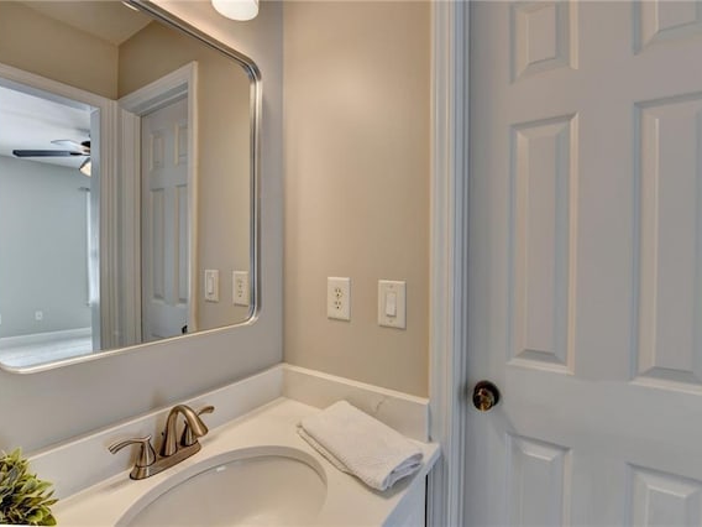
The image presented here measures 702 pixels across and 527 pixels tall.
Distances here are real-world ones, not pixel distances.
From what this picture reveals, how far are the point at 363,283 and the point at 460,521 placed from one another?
2.21 ft

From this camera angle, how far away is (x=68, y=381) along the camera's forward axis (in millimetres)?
689

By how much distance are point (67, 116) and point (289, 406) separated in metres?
0.90

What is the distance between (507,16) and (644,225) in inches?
23.3

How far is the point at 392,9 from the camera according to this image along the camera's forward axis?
35.7 inches

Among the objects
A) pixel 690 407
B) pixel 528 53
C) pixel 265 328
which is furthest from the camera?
pixel 265 328

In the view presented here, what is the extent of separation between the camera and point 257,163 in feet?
3.53

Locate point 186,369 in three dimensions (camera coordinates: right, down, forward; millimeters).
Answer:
(-416, 268, 886)

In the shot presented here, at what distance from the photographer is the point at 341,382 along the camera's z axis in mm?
1005

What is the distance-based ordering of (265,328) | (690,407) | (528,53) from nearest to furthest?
(690,407)
(528,53)
(265,328)

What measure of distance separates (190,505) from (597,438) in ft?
2.98

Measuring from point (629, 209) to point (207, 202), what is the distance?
1035 mm

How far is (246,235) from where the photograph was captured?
1.06 metres

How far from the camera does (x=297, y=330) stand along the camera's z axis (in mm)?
1126

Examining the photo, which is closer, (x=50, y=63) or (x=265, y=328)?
(x=50, y=63)

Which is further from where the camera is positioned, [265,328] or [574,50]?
[265,328]

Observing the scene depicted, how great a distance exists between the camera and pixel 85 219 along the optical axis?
73 centimetres

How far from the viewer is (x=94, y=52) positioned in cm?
75

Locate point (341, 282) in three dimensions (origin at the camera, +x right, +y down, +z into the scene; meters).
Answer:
(-0.02, 0.06, 1.01)

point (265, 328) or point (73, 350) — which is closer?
point (73, 350)

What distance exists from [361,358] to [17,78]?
0.94 m

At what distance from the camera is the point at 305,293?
1.10 m

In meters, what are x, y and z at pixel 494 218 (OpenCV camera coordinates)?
(0.36, -0.11, 0.84)
